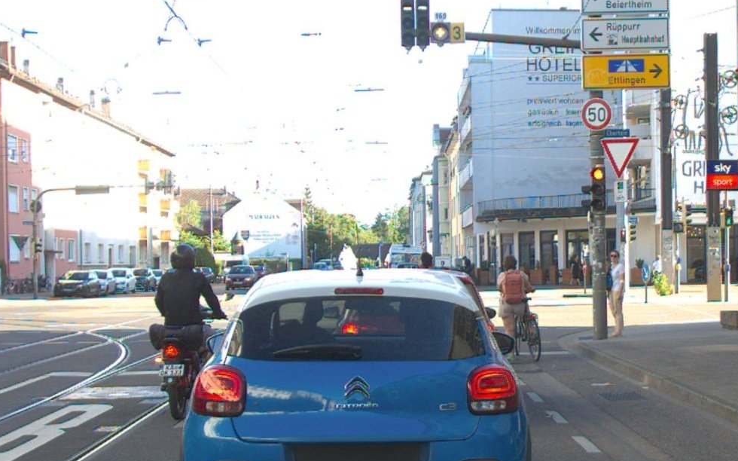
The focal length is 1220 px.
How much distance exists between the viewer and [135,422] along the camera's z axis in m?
12.1

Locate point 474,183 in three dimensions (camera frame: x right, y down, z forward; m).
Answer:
(6.43, -2.75, 73.90)

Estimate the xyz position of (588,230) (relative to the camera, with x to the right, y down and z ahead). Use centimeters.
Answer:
(1250, 0, 6847)

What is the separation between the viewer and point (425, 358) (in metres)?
5.66

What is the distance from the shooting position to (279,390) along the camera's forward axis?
5625mm

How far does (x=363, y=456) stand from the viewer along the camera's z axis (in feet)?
18.0

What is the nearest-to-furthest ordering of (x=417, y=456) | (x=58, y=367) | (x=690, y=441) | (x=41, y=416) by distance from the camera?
(x=417, y=456)
(x=690, y=441)
(x=41, y=416)
(x=58, y=367)

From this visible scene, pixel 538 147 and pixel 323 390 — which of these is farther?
pixel 538 147

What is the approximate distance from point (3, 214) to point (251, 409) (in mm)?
68335

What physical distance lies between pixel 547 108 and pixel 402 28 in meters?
51.9

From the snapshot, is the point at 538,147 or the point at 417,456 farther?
the point at 538,147

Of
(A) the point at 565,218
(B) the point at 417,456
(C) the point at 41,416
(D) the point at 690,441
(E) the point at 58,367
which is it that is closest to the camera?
(B) the point at 417,456

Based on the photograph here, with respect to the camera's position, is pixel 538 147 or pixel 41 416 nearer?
pixel 41 416

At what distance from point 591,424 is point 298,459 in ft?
22.4

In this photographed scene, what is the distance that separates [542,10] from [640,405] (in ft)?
207

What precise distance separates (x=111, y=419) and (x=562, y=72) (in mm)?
64111

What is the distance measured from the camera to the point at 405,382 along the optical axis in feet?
18.3

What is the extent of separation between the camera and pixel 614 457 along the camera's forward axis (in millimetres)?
9684

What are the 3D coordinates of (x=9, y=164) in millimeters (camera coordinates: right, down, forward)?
(-20336, -3536, 71725)

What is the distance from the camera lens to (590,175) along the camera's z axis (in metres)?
73.7

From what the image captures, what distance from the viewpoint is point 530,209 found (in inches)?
2691

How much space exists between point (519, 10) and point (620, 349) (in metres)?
56.9

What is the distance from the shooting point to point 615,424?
38.6ft
